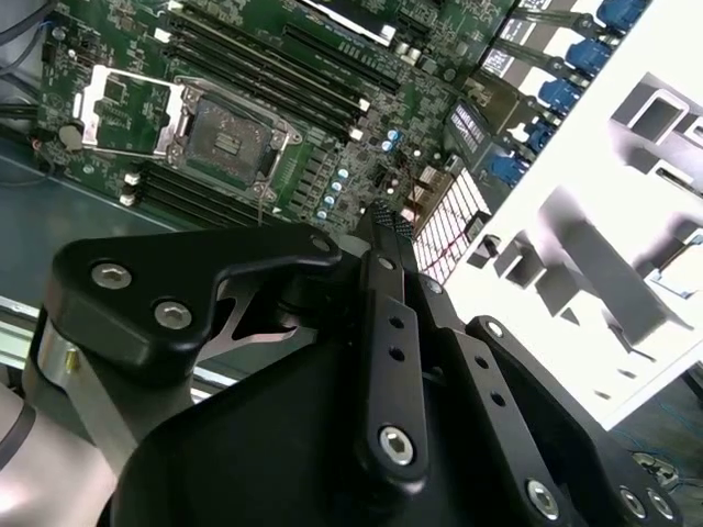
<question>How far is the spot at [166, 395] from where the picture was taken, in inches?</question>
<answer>around 2.8 inches</answer>
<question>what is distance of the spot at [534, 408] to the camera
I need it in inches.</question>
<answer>around 3.9 inches</answer>
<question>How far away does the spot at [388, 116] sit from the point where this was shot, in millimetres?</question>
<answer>around 330 millimetres</answer>
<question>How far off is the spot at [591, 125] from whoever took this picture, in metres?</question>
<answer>around 0.183 metres</answer>
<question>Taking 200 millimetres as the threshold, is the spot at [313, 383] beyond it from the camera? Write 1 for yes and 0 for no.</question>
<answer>0</answer>
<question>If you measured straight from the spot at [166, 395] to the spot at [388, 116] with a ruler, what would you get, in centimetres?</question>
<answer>around 29.7 centimetres</answer>
